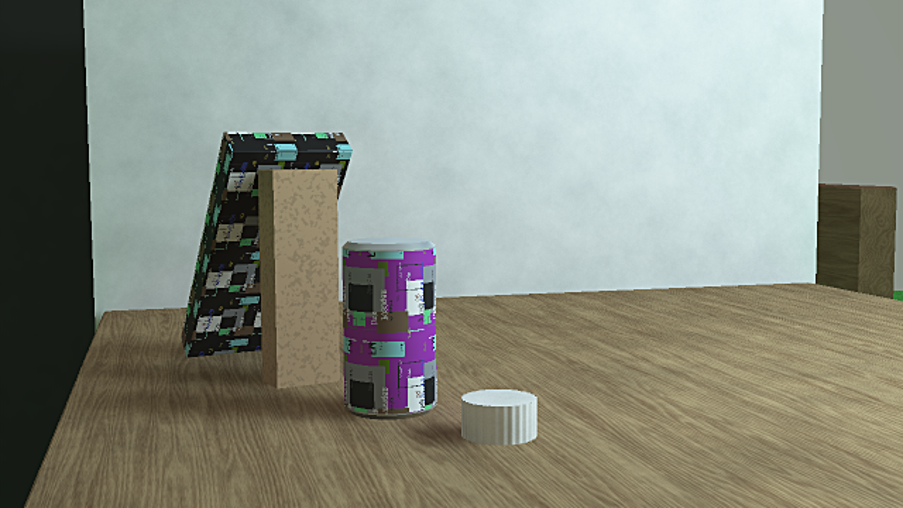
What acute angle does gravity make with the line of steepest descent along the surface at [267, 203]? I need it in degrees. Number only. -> 0
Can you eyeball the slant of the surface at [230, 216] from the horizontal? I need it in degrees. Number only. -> 53
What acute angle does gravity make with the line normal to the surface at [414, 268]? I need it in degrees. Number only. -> 90
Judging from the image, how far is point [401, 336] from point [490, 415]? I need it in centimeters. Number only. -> 9
